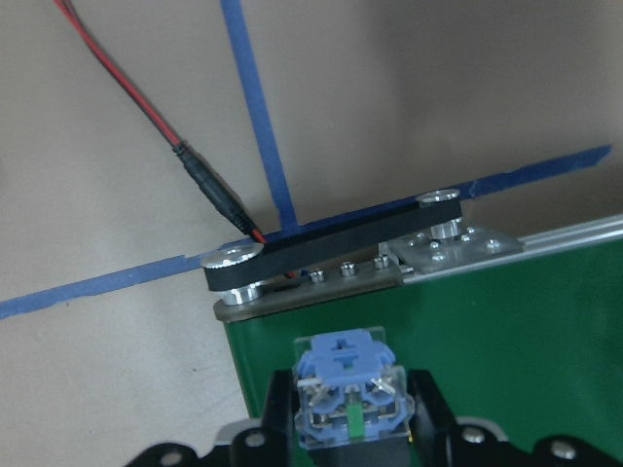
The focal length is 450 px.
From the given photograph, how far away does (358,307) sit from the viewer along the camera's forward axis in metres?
0.19

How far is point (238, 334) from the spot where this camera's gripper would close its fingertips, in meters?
0.06

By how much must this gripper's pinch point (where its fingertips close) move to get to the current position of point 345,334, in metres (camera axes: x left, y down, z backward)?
(0.001, -0.021, -0.006)

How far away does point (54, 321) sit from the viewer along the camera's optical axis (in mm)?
261

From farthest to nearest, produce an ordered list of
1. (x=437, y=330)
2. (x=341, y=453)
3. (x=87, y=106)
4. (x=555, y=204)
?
(x=555, y=204) → (x=87, y=106) → (x=437, y=330) → (x=341, y=453)

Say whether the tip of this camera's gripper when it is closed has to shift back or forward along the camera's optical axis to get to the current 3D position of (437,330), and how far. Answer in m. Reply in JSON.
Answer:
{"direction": "forward", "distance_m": 0.035}

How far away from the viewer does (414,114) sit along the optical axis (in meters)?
0.25

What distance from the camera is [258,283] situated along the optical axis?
0.19 meters

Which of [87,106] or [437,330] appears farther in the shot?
[87,106]

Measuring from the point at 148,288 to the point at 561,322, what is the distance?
213mm

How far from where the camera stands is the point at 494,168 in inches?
10.06

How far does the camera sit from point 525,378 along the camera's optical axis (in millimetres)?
203

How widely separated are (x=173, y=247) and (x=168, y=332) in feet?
0.17

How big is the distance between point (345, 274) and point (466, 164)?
0.359ft

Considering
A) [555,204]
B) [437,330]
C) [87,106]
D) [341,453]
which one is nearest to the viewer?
[341,453]

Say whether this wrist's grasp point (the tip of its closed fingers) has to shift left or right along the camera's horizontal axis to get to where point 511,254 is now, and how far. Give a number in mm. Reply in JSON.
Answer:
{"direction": "right", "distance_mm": 71}

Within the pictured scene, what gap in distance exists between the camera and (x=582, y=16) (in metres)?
0.24

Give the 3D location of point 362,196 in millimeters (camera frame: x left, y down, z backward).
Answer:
(-27, -22, -255)

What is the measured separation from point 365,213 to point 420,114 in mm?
62

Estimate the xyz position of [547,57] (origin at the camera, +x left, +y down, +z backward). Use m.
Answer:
(-0.128, -0.097, -0.246)

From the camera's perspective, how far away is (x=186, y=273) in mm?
259

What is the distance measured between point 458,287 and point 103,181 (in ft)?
0.63

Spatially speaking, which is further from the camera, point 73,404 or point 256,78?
point 73,404

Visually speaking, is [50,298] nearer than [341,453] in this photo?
No

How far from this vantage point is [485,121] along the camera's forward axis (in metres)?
0.25

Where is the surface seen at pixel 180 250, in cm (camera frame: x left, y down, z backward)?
(7.6, 0.9, -25.6)

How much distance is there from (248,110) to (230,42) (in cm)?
3.6
